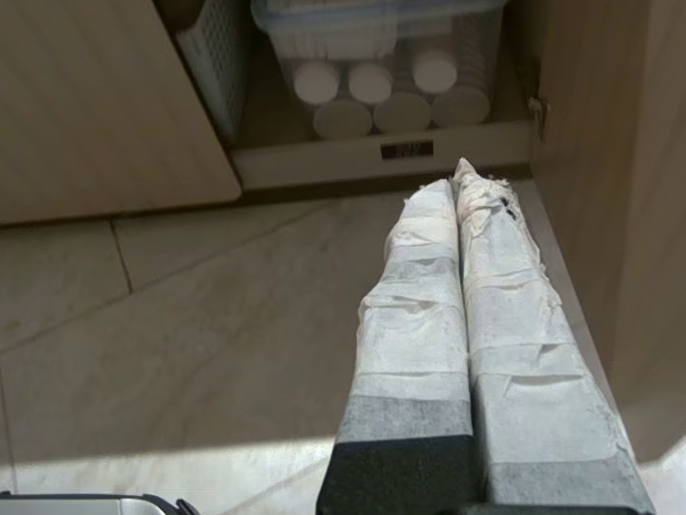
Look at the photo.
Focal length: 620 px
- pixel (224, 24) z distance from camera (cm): 80
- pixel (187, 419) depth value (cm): 78
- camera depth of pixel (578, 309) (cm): 74
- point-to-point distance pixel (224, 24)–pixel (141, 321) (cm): 41
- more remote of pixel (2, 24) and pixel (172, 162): pixel (172, 162)
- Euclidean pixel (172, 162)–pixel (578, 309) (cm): 55
